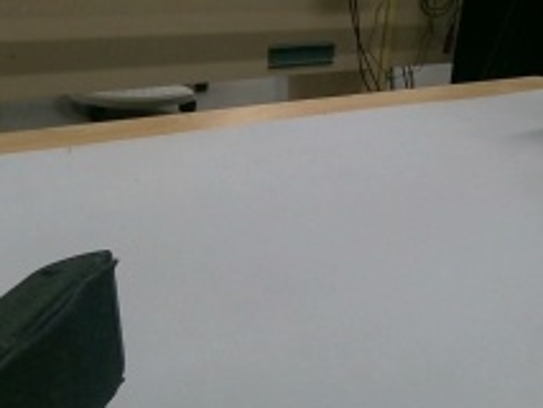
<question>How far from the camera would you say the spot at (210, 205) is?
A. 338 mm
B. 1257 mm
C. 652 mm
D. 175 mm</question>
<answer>A</answer>
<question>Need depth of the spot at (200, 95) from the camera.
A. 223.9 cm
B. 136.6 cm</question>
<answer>A</answer>
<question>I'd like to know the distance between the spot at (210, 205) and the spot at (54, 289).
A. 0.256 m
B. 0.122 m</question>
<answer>A</answer>
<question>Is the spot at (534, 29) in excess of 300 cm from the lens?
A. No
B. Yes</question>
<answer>A</answer>
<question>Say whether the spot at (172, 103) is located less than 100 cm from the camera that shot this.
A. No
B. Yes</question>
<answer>A</answer>
